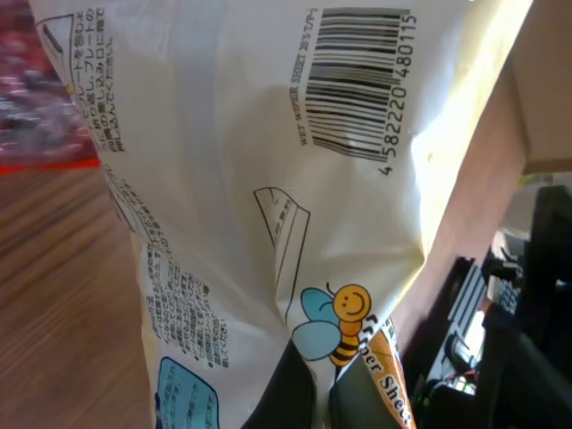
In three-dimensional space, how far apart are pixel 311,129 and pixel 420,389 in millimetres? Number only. 389
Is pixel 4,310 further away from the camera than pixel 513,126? No
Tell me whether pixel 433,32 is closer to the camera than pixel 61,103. Yes
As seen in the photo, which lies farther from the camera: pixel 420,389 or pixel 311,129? pixel 420,389
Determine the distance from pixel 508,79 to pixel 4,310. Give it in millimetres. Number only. 699
